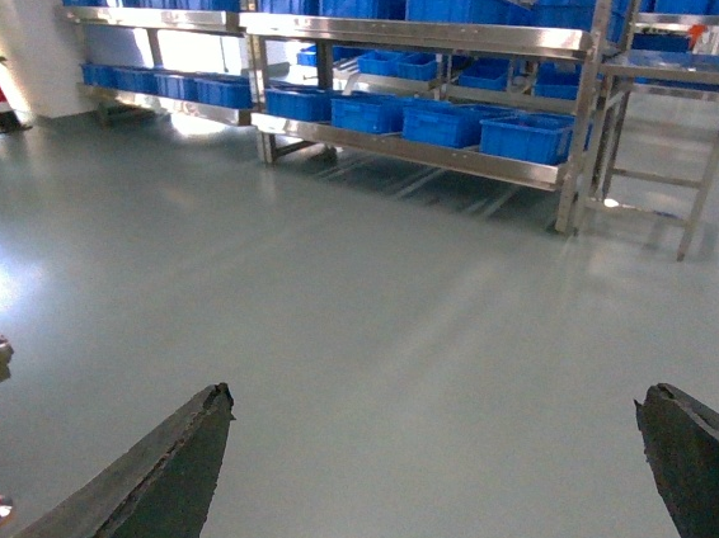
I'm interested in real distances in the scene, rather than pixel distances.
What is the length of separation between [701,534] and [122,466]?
0.300 ft

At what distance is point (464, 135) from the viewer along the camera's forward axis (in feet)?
8.159

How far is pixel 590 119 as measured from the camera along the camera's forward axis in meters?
2.340

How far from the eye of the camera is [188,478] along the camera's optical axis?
0.082 m

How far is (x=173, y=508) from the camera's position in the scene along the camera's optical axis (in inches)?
3.09

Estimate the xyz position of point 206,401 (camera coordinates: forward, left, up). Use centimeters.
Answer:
(9.2, 2.7, -2.4)

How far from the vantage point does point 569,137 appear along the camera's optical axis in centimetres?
228.2

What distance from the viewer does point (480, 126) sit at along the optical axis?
2.564m

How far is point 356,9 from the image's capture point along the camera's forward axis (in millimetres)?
2425

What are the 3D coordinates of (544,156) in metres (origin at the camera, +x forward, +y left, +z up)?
(2.182, -0.801, 0.487)

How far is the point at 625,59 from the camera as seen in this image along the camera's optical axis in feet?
7.229

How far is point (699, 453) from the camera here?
7.7cm

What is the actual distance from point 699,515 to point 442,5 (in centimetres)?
248.0

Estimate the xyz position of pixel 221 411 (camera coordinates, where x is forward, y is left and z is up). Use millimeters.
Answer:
(96, 26, -27)
